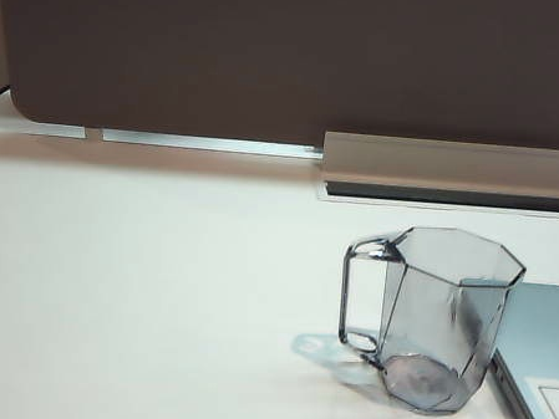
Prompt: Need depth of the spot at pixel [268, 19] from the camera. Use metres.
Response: The camera is 0.719 metres from the spot at pixel [268, 19].

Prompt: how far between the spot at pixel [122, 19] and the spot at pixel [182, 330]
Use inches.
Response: Close to 18.1 inches.

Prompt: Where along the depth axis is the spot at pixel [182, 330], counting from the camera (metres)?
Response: 0.420 metres or so.

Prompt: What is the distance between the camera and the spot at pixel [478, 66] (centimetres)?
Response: I'd say 74.5 centimetres.

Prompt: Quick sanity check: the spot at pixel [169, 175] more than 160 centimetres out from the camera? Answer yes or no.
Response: No

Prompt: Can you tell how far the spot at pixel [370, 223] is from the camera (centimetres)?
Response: It's 63.1 centimetres away.

